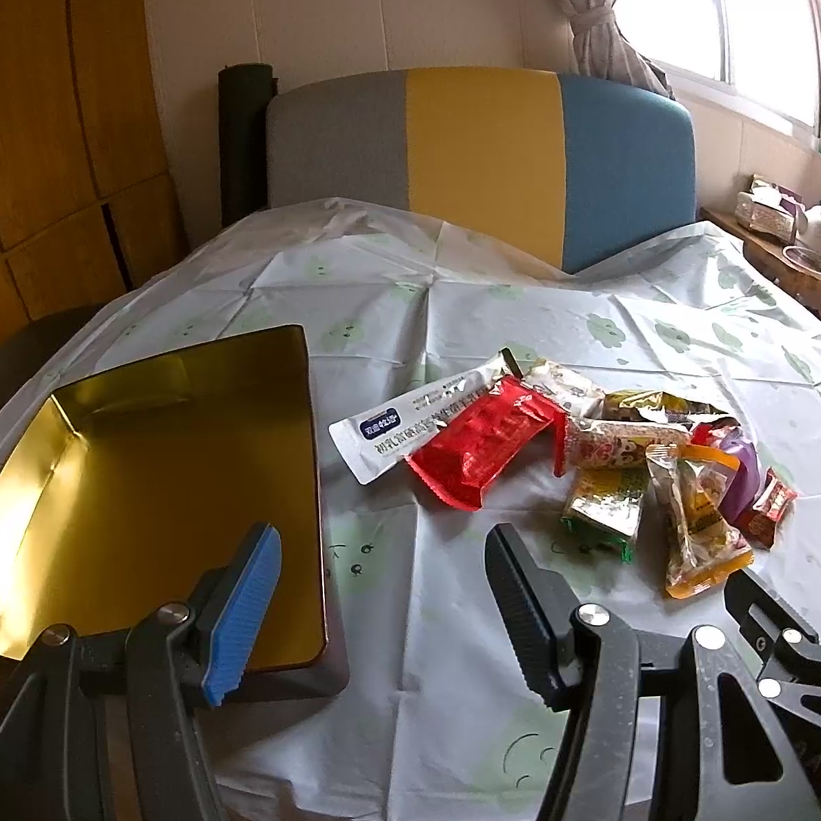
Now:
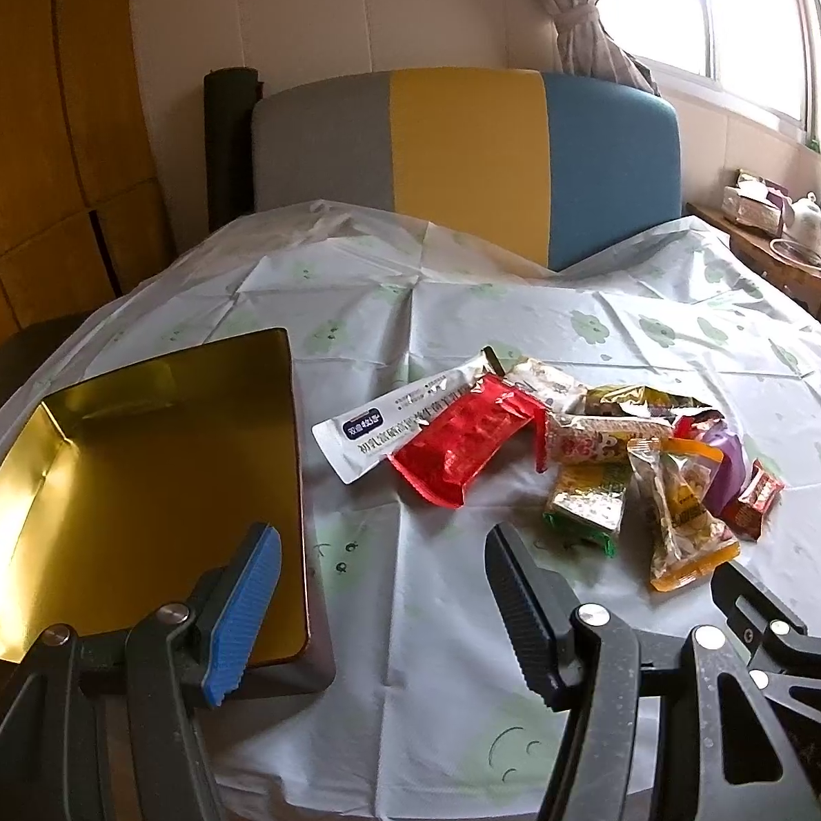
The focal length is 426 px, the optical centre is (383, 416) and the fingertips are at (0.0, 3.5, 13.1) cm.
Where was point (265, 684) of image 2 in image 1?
[276, 687]
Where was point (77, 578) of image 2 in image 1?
[83, 575]
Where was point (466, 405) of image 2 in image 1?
[484, 407]
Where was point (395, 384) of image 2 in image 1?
[412, 384]
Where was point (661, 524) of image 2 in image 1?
[678, 531]
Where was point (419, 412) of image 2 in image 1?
[436, 413]
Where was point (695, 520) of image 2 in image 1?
[711, 527]
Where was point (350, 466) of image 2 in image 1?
[367, 466]
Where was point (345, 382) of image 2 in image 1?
[361, 380]
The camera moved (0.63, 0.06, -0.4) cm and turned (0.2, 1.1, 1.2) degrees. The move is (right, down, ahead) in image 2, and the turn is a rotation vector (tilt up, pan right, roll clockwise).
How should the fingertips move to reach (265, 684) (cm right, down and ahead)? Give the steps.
Match in image 1: (276, 687)
Lens distortion: too large to triangulate
Depth ≈ 16.0 cm
Right of the camera ≈ -5.3 cm
Down from the camera ≈ 12.1 cm
From the fingertips = (right, down, depth) - fingertips = (-5.3, 12.1, 16.0) - (0.0, 3.5, 13.1) = (-5.3, 8.6, 2.9) cm
Between the fingers? no
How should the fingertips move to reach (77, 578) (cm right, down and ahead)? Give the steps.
Match in image 1: (83, 575)
Lens distortion: too large to triangulate
Depth ≈ 23.2 cm
Right of the camera ≈ -22.0 cm
Down from the camera ≈ 11.7 cm
From the fingertips = (right, down, depth) - fingertips = (-22.0, 11.7, 23.2) - (0.0, 3.5, 13.1) = (-22.0, 8.2, 10.1) cm
Between the fingers? no
